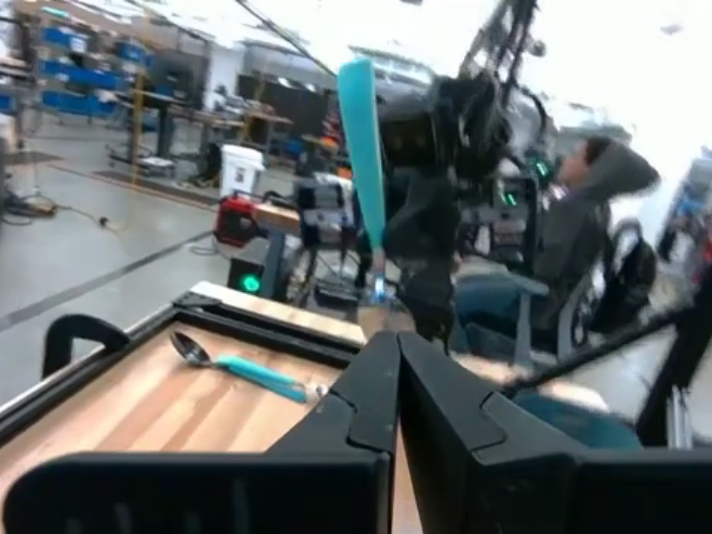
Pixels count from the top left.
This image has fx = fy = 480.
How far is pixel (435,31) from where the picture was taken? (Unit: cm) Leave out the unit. 476.2
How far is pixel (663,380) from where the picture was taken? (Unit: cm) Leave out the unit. 66.8
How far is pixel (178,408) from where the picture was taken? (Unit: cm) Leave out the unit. 54.4
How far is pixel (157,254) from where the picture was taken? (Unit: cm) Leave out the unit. 349.8
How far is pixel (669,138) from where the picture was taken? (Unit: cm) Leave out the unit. 468.2
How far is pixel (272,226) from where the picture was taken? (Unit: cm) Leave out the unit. 177.7
